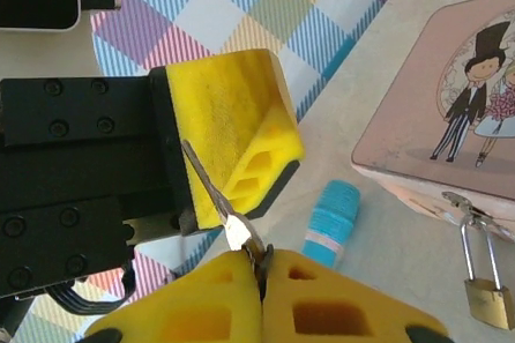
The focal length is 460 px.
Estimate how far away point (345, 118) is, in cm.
62.4
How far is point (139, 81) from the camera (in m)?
0.171
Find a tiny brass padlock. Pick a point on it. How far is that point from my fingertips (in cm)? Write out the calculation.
Where the fingertips would meet: pixel (261, 279), depth ≈ 9.3 cm
Tiny brass padlock: pixel (489, 299), depth ≈ 29.5 cm
Ahead = object depth - fingertip depth = 29.5 - 9.3 = 20.2 cm
Right of the fingertips ≈ 15.2 cm
Down from the fingertips ≈ 9.1 cm
Distance = sqrt(ahead^2 + right^2 + down^2) = sqrt(20.2^2 + 15.2^2 + 9.1^2) = 26.9 cm
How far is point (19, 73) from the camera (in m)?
0.170
